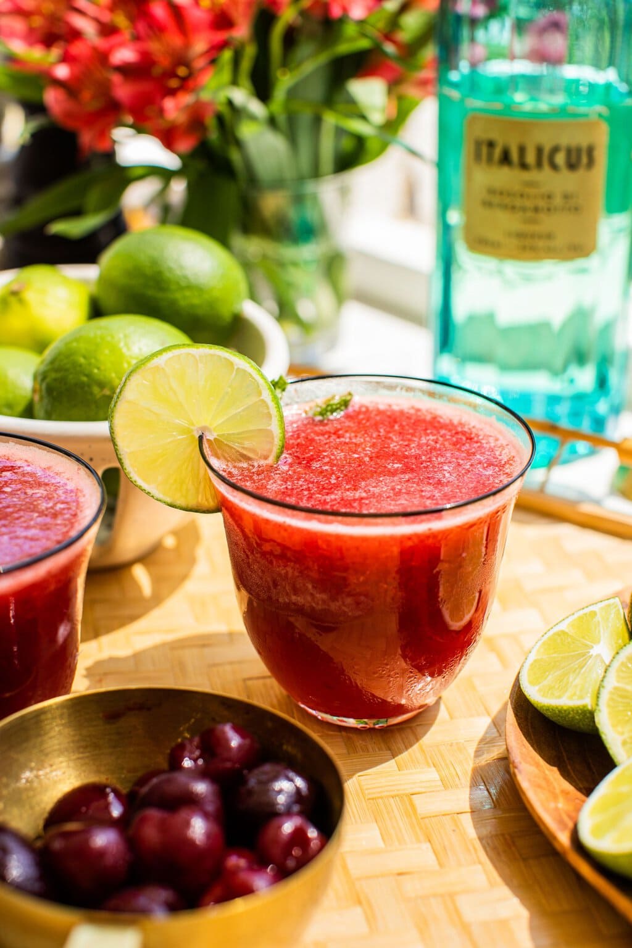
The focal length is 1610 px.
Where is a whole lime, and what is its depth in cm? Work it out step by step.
Position in the image: (95, 364)
Endpoints: (33, 406), (160, 320)
Size in pixels = √((160 − 33)² + (406 − 320)²) = 153 px
True size ≈ 5.1 cm
Depth = focal length × true size ÷ size in pixels = 1610 × 5.1 ÷ 153 = 53.7 cm
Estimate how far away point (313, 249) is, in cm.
73.5
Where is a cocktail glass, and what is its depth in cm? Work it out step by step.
Position in the image: (371, 574)
Endpoints: (299, 702), (473, 392)
Size in pixels = √((473 − 299)² + (702 − 392)²) = 355 px
True size ≈ 10.1 cm
Depth = focal length × true size ÷ size in pixels = 1610 × 10.1 ÷ 355 = 45.8 cm
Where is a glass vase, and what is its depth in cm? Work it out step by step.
Position in the image: (295, 258)
Endpoints: (286, 184), (311, 362)
Size in pixels = √((311 − 286)² + (362 − 184)²) = 180 px
True size ≈ 8.2 cm
Depth = focal length × true size ÷ size in pixels = 1610 × 8.2 ÷ 180 = 73.3 cm
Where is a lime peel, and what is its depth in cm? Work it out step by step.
Position in the image: (192, 422)
Endpoints: (118, 458), (270, 384)
Size in pixels = √((270 − 118)² + (458 − 384)²) = 169 px
True size ≈ 4.9 cm
Depth = focal length × true size ÷ size in pixels = 1610 × 4.9 ÷ 169 = 46.7 cm
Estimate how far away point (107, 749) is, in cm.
44.2
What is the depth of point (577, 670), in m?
0.474
